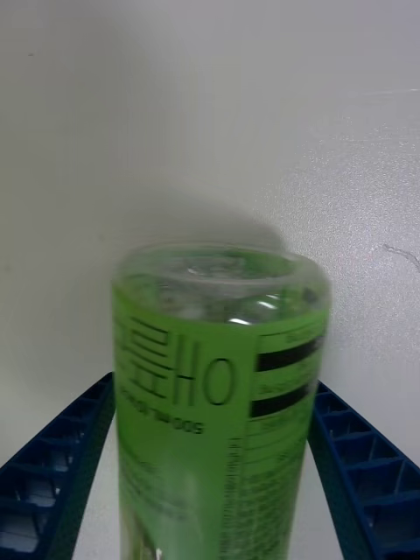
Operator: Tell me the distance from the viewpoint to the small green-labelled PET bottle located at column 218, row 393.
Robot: The depth is 7.8 cm.
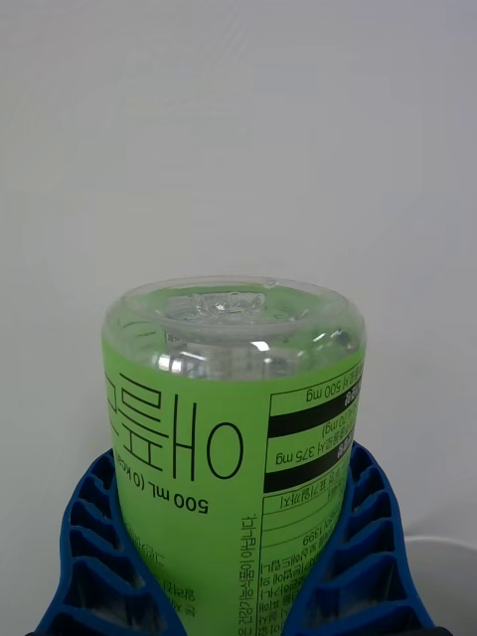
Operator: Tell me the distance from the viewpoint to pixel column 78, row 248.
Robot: The depth is 33.7 cm.
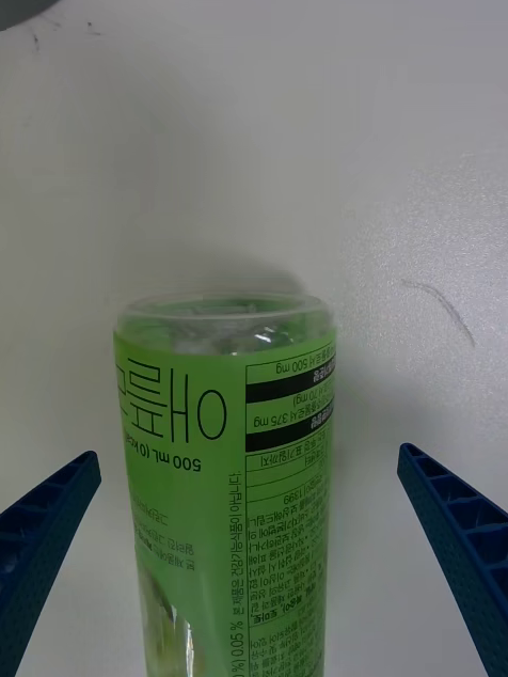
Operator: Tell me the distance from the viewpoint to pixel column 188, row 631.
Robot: The depth is 11.4 cm.
